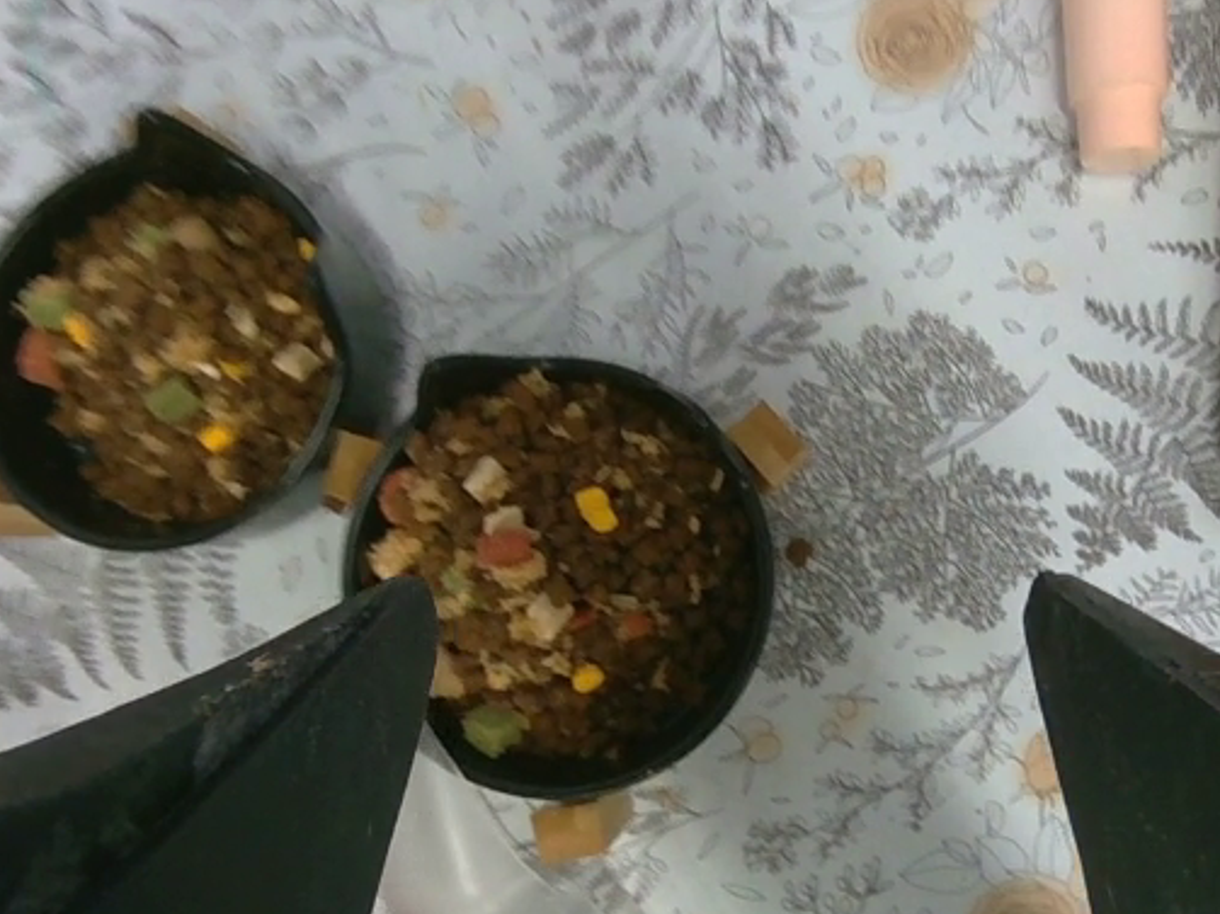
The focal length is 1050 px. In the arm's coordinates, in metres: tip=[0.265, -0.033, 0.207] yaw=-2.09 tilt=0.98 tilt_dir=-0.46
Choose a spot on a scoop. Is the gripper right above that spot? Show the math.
Scoop: at (479, 907)
Where the gripper would land: (792, 590)
Error right in the image ≈ -0.090 m
Error up in the image ≈ -0.091 m
Image right, in the arm's axes = (cos(yaw), sin(yaw)) = (cos(-2.09), sin(-2.09)) = (-0.496, -0.868)
Image up, in the arm's axes = (-sin(yaw), cos(yaw)) = (0.868, -0.496)
Move = error right × image right + error up × image up = -0.090 × (-0.496, -0.868) + (-0.091) × (0.868, -0.496) = (-0.034, 0.123) m
New position = tip + move = (0.265, -0.033) + (-0.034, 0.123) = (0.231, 0.090) m
Length of the move = √((-0.034)² + 0.123²) = 0.128 m
Lined up (within 0.02 m)? 0.128 ≥ 0.02, so no
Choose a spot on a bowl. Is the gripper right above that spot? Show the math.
Bowl: at (464, 376)
Where the gripper would land: (792, 590)
Error right in the image ≈ -0.088 m
Error up in the image ≈ 0.061 m
Image right, in the arm's axes = (cos(yaw), sin(yaw)) = (cos(-2.09), sin(-2.09)) = (-0.496, -0.868)
Image up, in the arm's axes = (-sin(yaw), cos(yaw)) = (0.868, -0.496)
Move = error right × image right + error up × image up = -0.088 × (-0.496, -0.868) + 0.061 × (0.868, -0.496) = (0.097, 0.046) m
New position = tip + move = (0.265, -0.033) + (0.097, 0.046) = (0.362, 0.013) m
Length of the move = √(0.097² + 0.046²) = 0.107 m
Lined up (within 0.02 m)? 0.107 ≥ 0.02, so no
